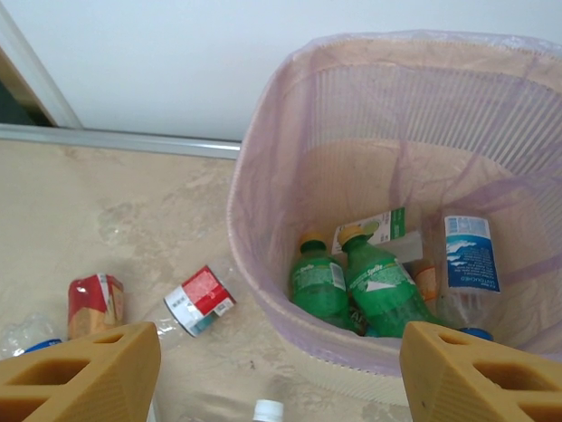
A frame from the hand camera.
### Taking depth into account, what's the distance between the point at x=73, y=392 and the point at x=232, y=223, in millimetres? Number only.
139

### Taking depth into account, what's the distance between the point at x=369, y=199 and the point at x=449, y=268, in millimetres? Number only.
135

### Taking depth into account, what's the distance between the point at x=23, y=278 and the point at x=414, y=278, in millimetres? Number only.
545

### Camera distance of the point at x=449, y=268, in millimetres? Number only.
333

